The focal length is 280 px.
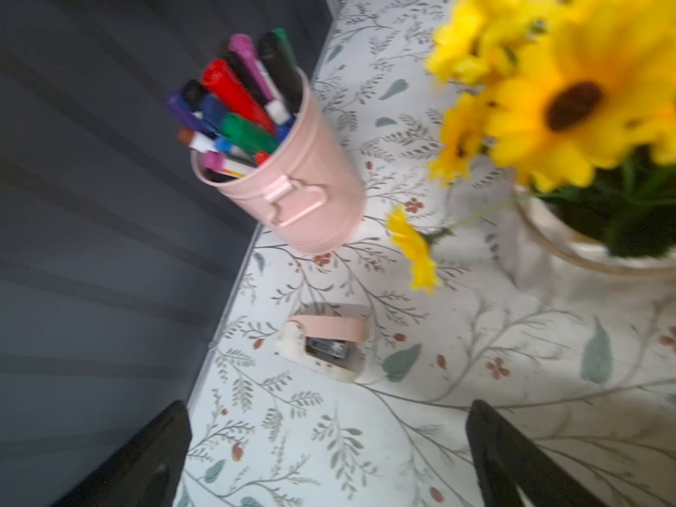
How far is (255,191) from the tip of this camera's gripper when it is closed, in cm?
12.7

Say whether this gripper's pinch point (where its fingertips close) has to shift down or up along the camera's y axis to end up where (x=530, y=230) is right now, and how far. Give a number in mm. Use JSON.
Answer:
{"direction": "up", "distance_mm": 60}

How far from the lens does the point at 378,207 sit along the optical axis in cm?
25.8

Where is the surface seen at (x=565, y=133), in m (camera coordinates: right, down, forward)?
(0.059, -0.029, 0.076)

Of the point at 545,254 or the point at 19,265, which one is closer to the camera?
the point at 545,254

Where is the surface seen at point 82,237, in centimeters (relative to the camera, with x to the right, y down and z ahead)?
(-19.9, -1.2, 21.3)

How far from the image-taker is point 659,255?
102 millimetres

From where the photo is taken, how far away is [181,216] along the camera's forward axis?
280 millimetres

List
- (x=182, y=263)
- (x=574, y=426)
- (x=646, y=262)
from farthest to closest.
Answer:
1. (x=182, y=263)
2. (x=574, y=426)
3. (x=646, y=262)

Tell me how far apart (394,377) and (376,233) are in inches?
4.29

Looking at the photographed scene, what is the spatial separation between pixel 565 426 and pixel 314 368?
148 millimetres

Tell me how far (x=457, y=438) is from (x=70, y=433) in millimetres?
299

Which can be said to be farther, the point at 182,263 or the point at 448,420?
the point at 182,263

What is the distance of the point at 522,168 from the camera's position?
0.081 metres

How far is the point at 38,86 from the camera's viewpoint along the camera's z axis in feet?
0.595

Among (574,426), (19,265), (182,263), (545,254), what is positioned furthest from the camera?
(182,263)

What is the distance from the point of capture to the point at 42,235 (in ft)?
0.632

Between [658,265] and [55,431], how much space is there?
38.6 cm

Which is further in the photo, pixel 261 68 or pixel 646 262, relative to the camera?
pixel 261 68

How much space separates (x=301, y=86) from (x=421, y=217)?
0.132m

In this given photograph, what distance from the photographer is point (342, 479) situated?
0.637ft

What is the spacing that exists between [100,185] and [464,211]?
0.288 metres

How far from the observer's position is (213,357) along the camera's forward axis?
0.890 feet

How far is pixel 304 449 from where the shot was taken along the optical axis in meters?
0.210

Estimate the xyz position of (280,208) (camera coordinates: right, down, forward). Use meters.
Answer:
(-0.040, -0.029, 0.192)

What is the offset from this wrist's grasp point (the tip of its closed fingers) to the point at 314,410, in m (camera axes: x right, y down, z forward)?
(-0.015, 0.062, 0.122)

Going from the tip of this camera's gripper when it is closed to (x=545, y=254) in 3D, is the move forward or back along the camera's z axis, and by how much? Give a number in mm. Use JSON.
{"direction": "forward", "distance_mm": 44}
